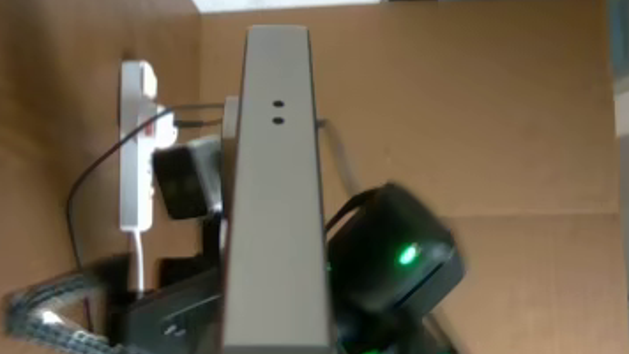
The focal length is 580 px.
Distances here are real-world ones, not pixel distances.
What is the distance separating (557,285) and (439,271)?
2.813 ft

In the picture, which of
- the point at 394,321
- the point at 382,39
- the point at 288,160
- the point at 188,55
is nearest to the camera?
the point at 288,160

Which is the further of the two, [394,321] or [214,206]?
[394,321]

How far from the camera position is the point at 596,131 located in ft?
3.605

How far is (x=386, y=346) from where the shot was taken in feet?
1.141

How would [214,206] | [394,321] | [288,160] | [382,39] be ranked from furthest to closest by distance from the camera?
[382,39], [394,321], [214,206], [288,160]

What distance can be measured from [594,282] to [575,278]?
3.5cm

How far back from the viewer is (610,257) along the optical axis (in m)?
1.088

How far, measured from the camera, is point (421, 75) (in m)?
1.122

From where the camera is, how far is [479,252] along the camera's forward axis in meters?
1.097

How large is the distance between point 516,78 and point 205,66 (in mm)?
610

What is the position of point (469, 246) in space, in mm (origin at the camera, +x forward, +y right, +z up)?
(1098, 288, -130)

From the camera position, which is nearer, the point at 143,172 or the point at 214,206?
the point at 214,206

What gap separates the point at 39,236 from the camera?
49.0cm

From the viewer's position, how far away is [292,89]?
0.116m

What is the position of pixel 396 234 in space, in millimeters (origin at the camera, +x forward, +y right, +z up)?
(320, 44, -31)

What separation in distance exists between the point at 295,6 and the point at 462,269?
91.1cm

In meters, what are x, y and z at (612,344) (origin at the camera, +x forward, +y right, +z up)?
(1.078, 0.539, -0.302)

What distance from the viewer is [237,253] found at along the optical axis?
3.37 inches

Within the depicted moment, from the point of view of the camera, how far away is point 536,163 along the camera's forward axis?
3.610 feet

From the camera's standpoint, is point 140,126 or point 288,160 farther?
point 140,126

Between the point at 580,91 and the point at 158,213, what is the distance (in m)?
0.808

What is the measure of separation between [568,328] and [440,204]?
0.318 m
